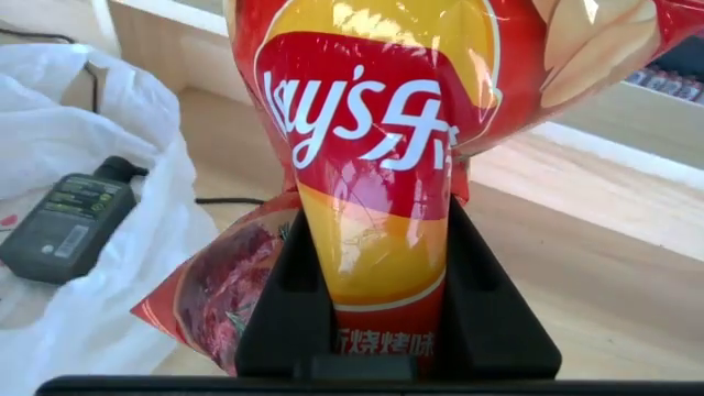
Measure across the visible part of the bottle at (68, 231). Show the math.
Physical size ≈ 13.0 cm
Endpoints: (27, 278), (129, 163)
Size in pixels = √((129 − 27)² + (278 − 163)²) = 154 px
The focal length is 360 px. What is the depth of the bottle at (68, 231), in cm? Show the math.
Distance from the camera = focal length × physical size / size in pixels = 360 × 13.0 / 154 = 30.4 cm
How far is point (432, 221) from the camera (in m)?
0.070
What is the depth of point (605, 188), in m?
0.436
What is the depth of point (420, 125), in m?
0.066
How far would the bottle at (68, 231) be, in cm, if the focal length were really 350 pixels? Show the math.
Distance from the camera = focal length × physical size / size in pixels = 350 × 13.0 / 154 = 29.5 cm
